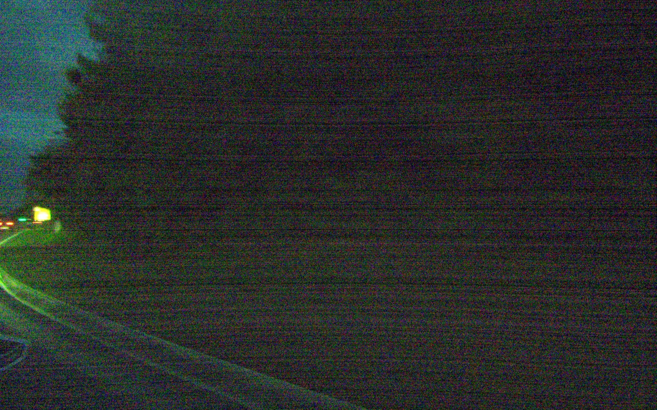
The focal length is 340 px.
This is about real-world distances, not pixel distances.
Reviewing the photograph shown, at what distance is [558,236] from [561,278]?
1092 mm

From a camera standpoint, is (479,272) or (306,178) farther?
(306,178)

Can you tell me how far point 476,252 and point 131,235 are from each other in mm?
15984

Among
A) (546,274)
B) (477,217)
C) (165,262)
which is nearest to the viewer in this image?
(546,274)

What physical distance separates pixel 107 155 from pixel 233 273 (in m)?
11.5

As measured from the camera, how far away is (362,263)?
7.00 metres

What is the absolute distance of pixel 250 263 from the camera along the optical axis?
8775 millimetres

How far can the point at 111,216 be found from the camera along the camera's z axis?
738 inches

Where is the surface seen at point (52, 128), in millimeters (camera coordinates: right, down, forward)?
(-33013, -9545, 40118)

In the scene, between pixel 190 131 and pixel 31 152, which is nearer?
pixel 190 131

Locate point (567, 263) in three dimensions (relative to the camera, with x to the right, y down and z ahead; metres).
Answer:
(3.81, 0.81, 5.36)

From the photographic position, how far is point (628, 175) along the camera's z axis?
5.26 metres

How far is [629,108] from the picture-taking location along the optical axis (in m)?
5.33

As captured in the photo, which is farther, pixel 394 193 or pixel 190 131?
pixel 190 131

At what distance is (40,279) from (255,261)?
474cm

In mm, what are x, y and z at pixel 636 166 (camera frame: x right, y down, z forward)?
(4604, -646, 5034)

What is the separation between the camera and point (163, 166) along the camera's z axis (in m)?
12.0

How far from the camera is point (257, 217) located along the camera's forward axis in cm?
949

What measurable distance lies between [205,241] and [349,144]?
20.4 feet

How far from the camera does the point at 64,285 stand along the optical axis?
22.7ft

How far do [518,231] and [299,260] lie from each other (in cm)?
459

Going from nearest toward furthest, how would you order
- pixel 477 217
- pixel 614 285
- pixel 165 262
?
pixel 614 285 < pixel 477 217 < pixel 165 262

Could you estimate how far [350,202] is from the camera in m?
8.06
